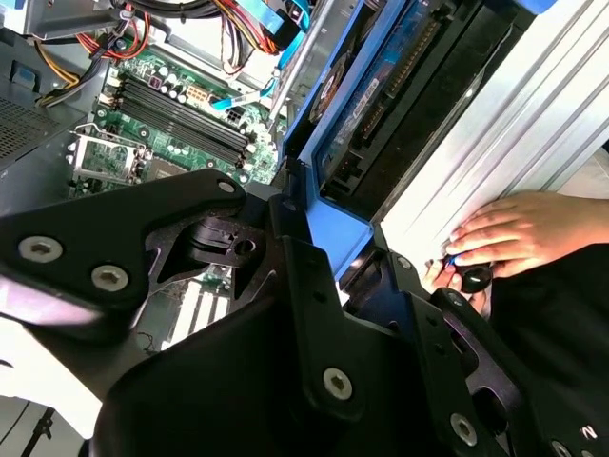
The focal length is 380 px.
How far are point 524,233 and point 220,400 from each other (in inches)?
18.09

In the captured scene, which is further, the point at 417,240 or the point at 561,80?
the point at 417,240

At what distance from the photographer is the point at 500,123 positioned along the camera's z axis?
41.6 centimetres

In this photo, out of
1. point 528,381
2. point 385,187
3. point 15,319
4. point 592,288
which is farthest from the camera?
point 592,288

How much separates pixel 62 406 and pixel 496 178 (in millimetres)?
484

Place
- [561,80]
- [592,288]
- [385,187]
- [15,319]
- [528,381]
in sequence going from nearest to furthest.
1. [15,319]
2. [528,381]
3. [385,187]
4. [561,80]
5. [592,288]

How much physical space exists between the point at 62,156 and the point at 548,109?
20.18 inches

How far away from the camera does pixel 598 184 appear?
0.561 m

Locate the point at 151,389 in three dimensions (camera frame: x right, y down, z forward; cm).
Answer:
(-2.3, 2.5, 5.6)

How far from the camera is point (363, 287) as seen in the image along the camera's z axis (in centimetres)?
12.9

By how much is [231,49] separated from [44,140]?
181 mm

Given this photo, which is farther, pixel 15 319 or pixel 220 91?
pixel 220 91

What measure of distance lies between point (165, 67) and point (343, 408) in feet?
1.229

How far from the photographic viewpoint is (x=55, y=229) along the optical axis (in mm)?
68

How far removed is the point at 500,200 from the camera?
458mm

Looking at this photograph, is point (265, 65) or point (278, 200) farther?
point (265, 65)

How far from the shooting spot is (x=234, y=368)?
6.6cm

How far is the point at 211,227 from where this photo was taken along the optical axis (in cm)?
10.1

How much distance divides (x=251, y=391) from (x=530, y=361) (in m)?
0.780

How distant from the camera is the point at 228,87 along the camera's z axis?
377 mm

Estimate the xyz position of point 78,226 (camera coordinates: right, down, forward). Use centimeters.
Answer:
(-4.3, 0.0, 7.2)

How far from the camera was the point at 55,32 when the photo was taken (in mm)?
235

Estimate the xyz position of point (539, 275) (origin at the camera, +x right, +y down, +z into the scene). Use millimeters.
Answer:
(443, 92, 700)
